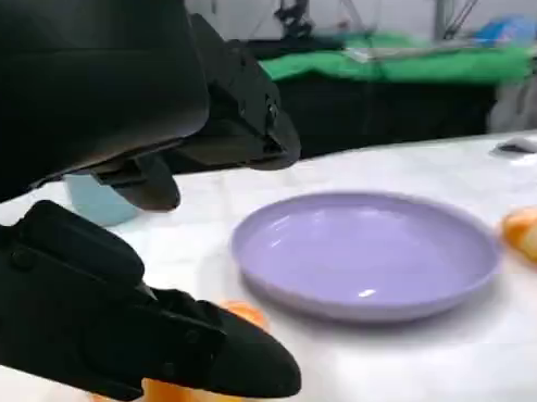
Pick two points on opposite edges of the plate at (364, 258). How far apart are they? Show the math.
Actual span ≈ 18.7 cm
Edges: (235, 256), (499, 256)
Apparent span = 499 - 235 = 264 px
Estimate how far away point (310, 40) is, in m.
1.227
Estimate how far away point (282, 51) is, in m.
1.007
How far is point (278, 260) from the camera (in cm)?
35.8
